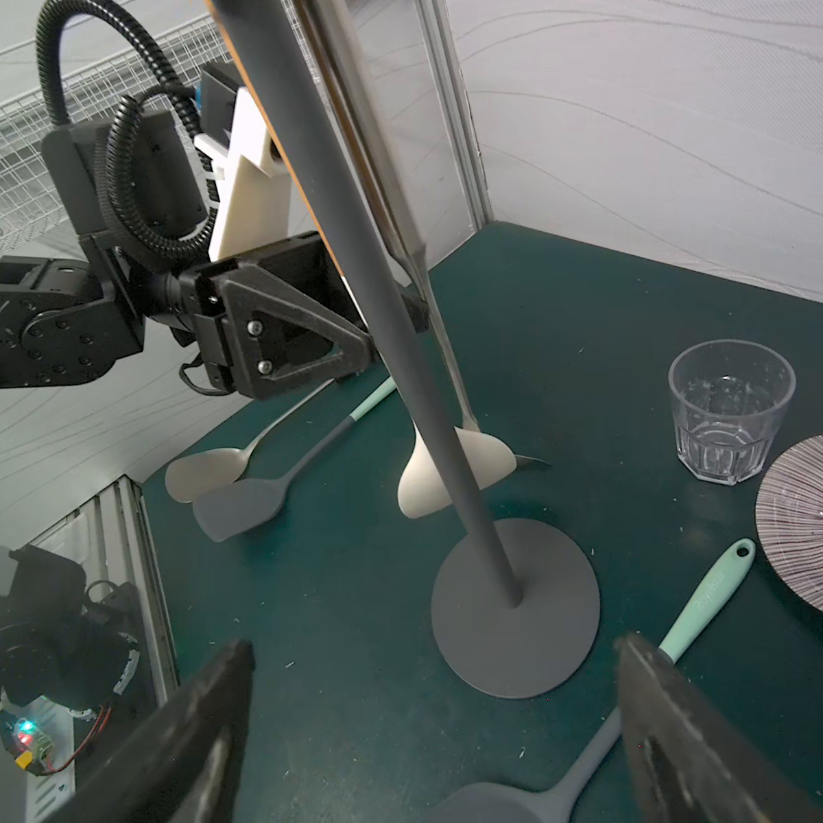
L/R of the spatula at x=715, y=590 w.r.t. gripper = Right.
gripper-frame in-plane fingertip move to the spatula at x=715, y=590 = Right 20.9 centimeters, down 18.0 centimeters.
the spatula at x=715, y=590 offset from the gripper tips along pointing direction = 18.6 centimeters.
